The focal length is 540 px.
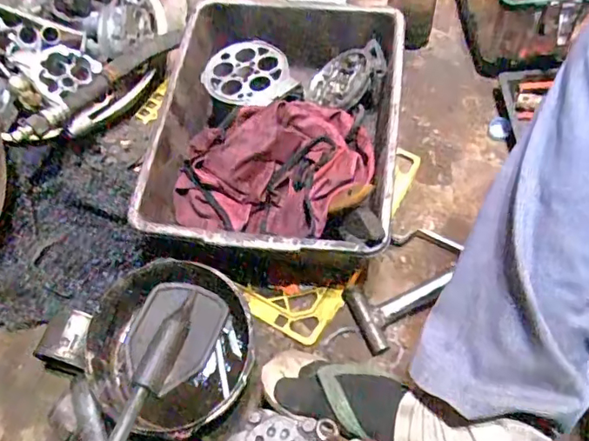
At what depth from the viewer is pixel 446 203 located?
758 millimetres

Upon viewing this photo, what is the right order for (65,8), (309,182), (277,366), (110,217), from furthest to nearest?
(65,8)
(110,217)
(309,182)
(277,366)

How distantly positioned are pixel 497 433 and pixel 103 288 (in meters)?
0.518

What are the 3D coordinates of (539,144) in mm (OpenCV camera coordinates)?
(199, -61, 435)

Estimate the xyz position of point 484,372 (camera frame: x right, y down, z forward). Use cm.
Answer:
(16.1, 12.9, 45.6)

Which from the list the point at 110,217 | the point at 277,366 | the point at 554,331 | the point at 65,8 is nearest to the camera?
the point at 554,331

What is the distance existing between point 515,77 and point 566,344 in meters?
0.496

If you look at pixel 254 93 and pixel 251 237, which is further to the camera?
pixel 254 93

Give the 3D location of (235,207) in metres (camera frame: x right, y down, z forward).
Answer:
(-0.079, -0.017, 0.721)

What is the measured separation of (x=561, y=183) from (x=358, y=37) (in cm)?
45.1

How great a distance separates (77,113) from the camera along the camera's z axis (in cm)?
75.3

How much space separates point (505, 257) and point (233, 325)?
346mm

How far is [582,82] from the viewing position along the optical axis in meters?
0.408

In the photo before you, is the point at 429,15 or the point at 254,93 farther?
the point at 429,15

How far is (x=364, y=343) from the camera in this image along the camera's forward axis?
67.2 cm

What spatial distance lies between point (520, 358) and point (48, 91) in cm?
67.9

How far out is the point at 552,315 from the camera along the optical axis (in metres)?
0.421

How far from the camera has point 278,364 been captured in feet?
1.942

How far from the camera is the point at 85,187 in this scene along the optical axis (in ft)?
2.594

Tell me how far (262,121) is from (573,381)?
17.95 inches

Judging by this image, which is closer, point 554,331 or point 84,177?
point 554,331

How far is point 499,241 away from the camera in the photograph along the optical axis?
1.511ft

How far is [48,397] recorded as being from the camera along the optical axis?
68.9 centimetres
